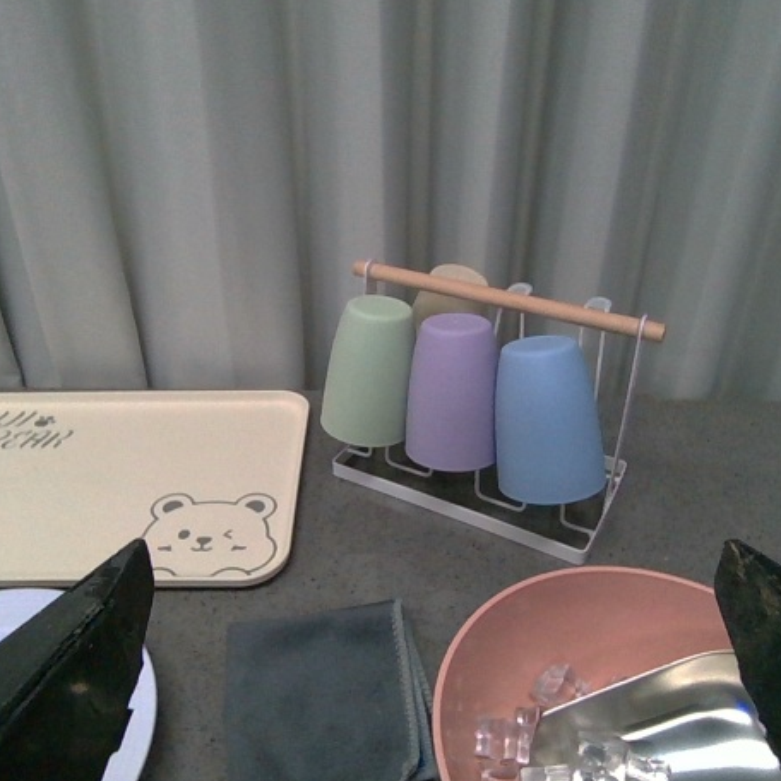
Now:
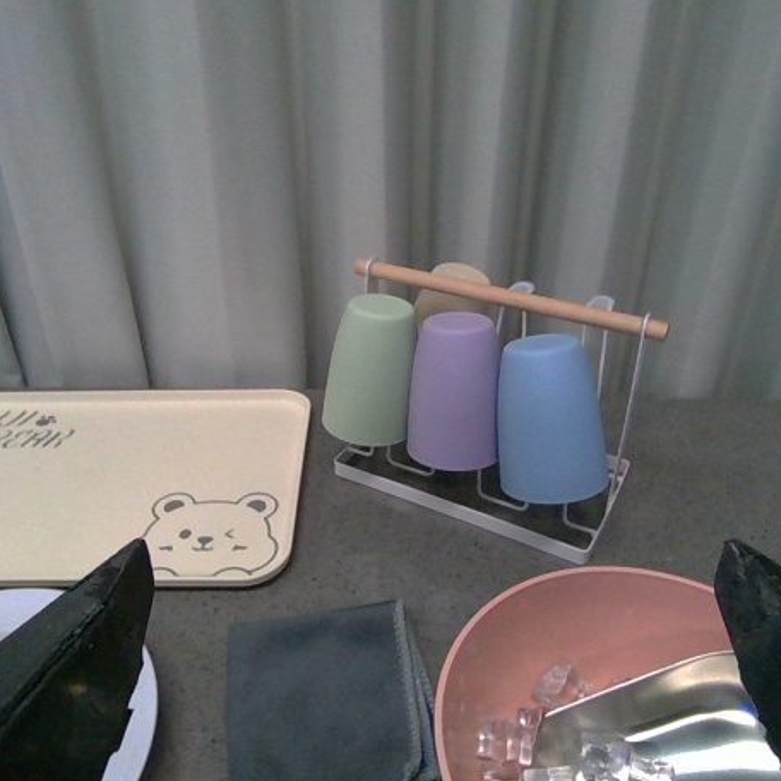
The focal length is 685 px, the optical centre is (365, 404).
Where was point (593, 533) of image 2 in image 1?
[590, 533]
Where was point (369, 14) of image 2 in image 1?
[367, 17]
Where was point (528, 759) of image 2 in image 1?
[525, 758]
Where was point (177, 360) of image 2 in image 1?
[175, 361]
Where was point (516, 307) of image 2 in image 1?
[514, 308]
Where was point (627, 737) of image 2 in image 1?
[624, 735]
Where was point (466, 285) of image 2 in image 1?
[464, 286]
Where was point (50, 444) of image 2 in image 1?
[49, 444]
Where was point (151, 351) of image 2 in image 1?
[150, 352]
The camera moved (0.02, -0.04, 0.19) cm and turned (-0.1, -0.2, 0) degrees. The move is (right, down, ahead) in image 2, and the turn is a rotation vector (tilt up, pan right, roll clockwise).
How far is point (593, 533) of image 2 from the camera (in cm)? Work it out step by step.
Match in image 1: (590, 533)
Lens distortion: small
Corrected for the turn = (590, 533) rotated by (0.1, 0.2, 0) degrees = (593, 532)
Disparity in y = 532 - 533 = -1 px, too small to triangulate
Depth ≈ 52.5 cm
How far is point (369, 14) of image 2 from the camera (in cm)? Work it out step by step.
Match in image 1: (367, 17)
Lens distortion: small
Corrected for the turn = (367, 17) rotated by (0.1, 0.2, 0) degrees = (369, 15)
Disparity in y = 15 - 14 = 1 px, too small to triangulate
Depth ≈ 57.0 cm
